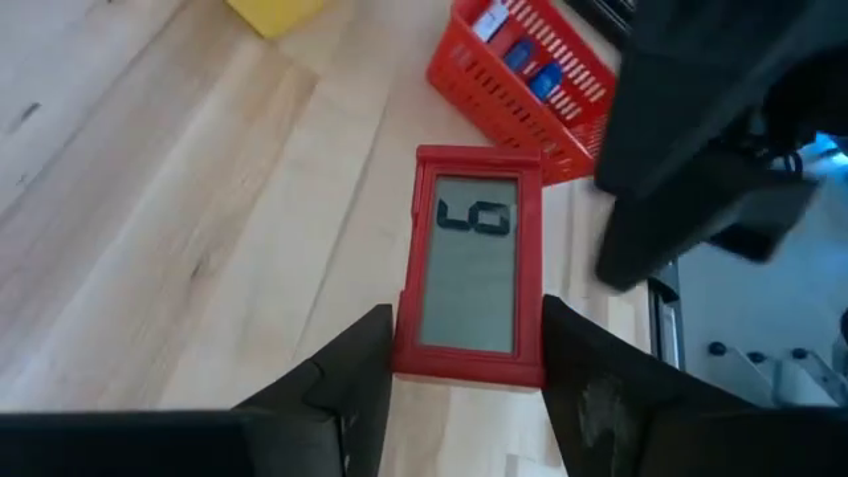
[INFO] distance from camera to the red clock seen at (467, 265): 11 centimeters
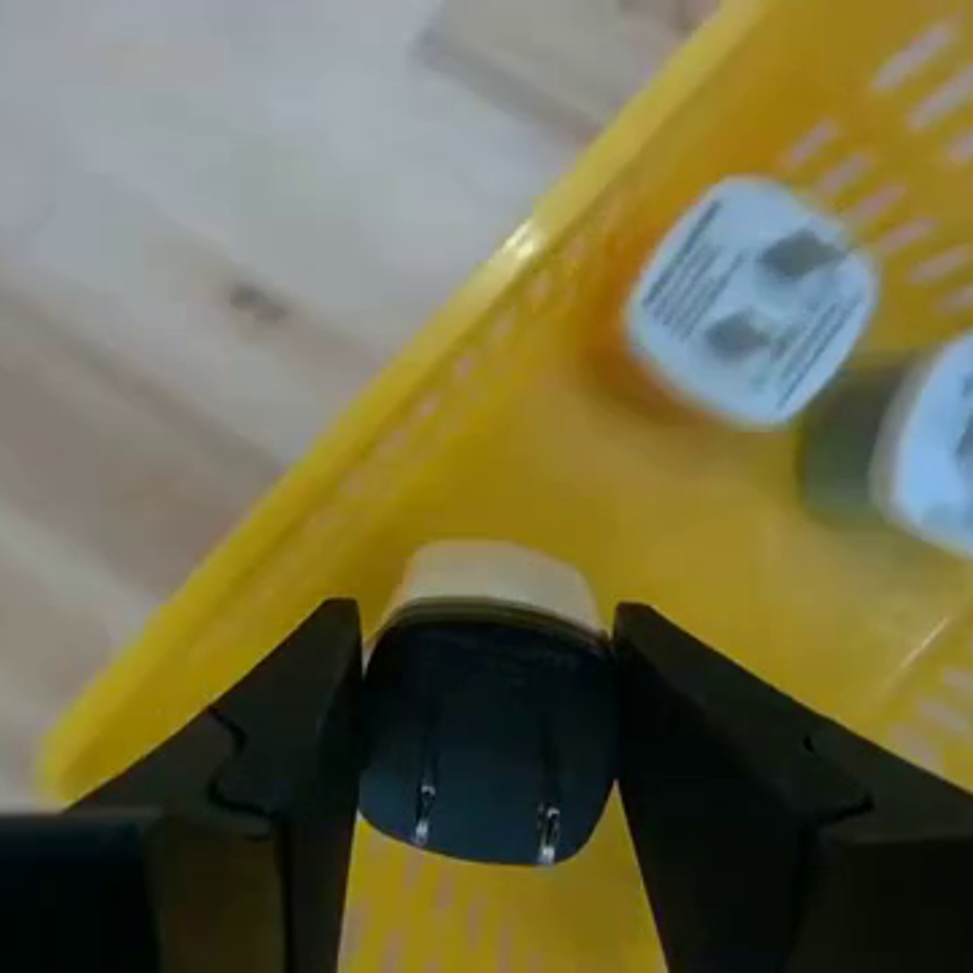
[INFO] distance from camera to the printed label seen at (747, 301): 12 centimeters
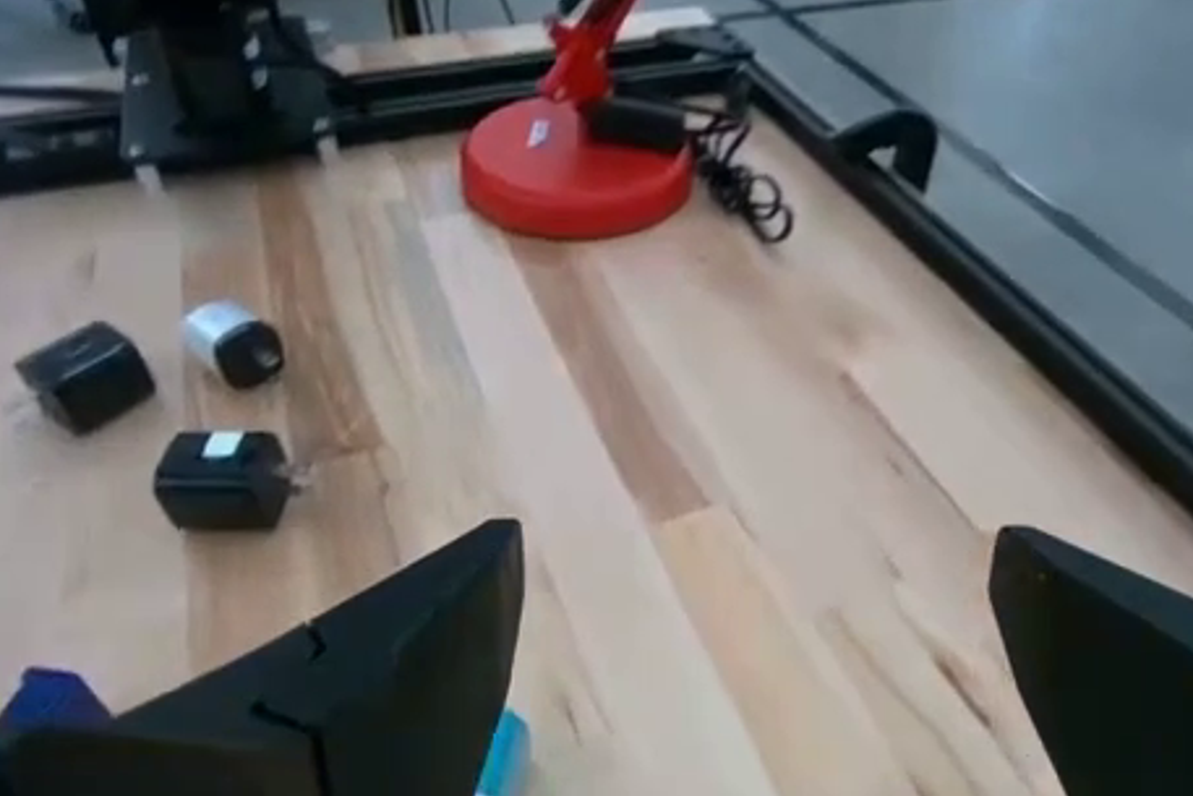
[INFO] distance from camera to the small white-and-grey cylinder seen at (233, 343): 39 centimeters
